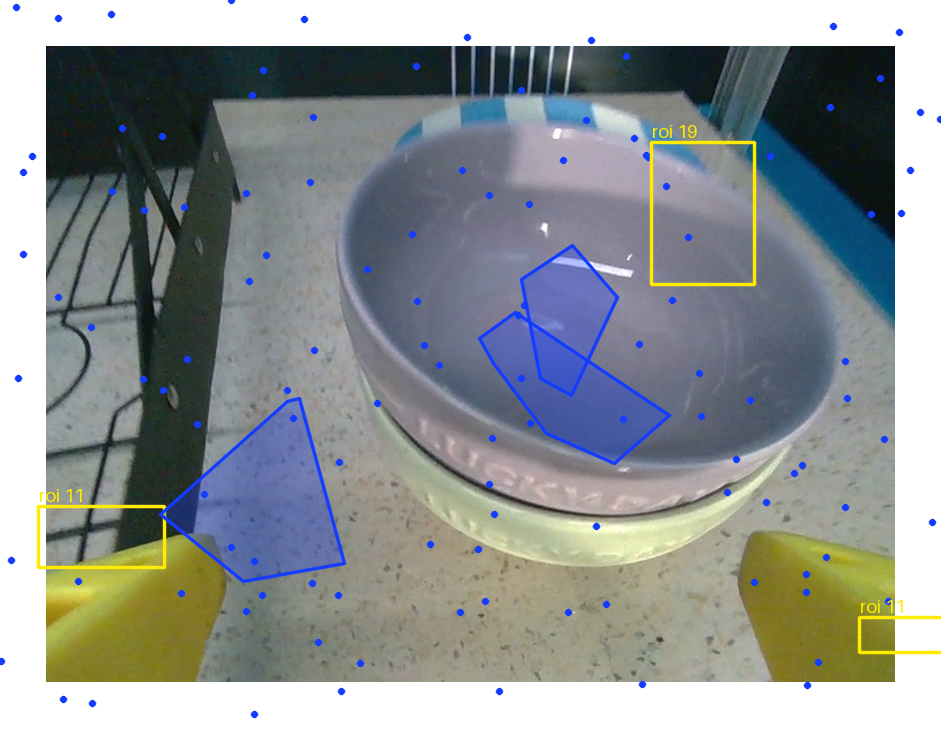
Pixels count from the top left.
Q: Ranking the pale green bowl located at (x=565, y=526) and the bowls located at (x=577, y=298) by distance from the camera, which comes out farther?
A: The bowls
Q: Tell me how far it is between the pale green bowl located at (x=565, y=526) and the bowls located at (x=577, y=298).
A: Approximately 0.111 metres
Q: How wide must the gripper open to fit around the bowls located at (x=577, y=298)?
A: Approximately 0.136 metres
